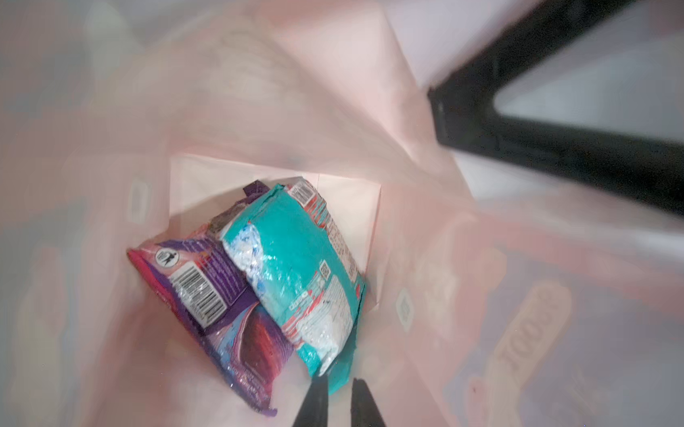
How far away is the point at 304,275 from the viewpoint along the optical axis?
170 millimetres

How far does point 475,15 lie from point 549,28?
1.5 centimetres

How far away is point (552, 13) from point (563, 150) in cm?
2.8

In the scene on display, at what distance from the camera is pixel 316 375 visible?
16.7 cm

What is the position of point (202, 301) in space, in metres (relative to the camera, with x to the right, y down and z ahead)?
(-0.083, 0.049, 0.158)

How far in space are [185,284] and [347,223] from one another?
0.501 feet

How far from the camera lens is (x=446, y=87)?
74mm

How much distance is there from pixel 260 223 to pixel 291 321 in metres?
0.058

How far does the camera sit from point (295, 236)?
0.570 ft

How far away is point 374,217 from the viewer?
0.278 m

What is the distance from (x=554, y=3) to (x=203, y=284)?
0.180 m

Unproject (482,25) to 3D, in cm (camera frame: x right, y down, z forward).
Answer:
(3.2, -4.0, 6.5)

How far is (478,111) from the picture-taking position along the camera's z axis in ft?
0.243

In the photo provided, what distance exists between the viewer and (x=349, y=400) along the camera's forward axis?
0.598 ft

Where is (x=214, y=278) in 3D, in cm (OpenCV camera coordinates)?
(-7.8, 3.7, 16.2)

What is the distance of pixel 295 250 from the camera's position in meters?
0.171

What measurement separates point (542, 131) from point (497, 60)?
0.020m

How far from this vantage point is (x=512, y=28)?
63 millimetres
